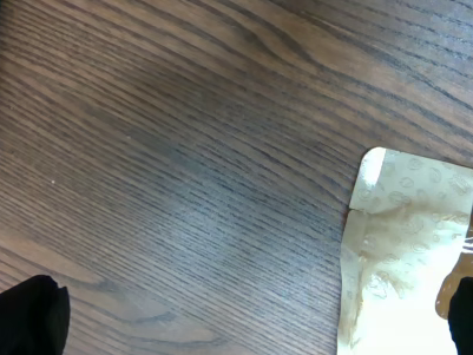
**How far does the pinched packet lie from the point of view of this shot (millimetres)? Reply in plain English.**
Somewhere near 159 mm.

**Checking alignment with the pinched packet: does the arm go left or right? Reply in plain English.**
Right, judging by the image.

